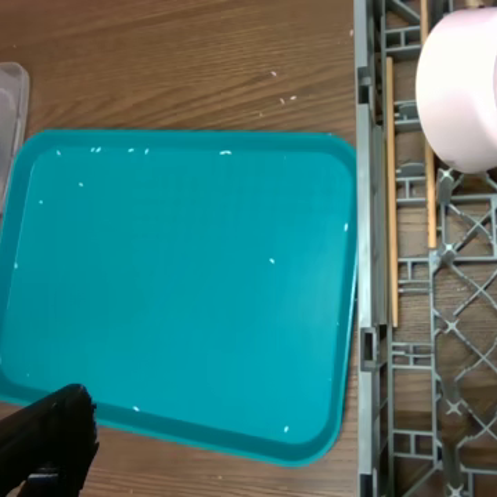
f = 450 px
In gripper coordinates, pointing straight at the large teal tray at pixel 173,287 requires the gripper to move down.
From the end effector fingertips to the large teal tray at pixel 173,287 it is 15.2 in.
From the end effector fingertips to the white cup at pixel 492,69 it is 10.2 in.
